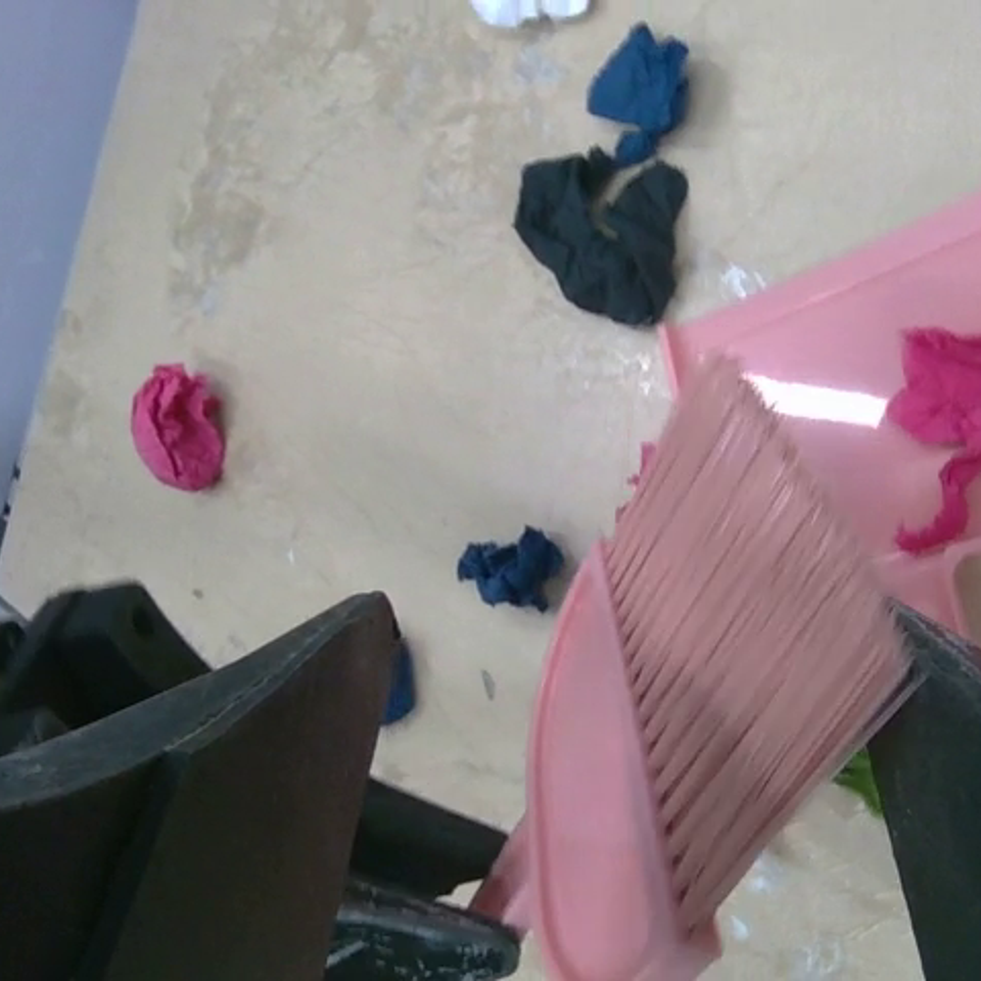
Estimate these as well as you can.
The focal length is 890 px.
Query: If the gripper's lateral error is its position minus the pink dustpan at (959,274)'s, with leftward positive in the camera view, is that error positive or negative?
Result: positive
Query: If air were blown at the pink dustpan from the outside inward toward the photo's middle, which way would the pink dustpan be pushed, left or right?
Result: left
